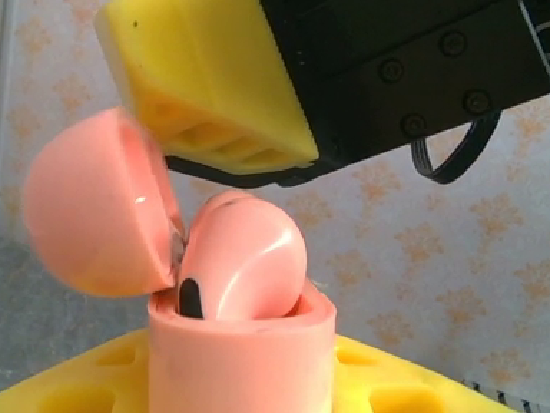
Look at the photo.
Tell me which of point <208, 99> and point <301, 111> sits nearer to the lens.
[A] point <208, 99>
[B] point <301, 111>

[A] point <208, 99>

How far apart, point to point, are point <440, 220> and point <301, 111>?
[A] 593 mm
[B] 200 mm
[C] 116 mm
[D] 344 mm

[A] 593 mm

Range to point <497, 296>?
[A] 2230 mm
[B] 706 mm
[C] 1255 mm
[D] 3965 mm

[B] 706 mm

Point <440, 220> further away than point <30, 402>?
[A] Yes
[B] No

[A] Yes

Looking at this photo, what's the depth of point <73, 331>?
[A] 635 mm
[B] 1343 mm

[A] 635 mm

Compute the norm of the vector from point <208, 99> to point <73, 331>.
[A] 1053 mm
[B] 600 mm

[B] 600 mm

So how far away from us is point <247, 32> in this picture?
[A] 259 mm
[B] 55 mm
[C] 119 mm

[C] 119 mm

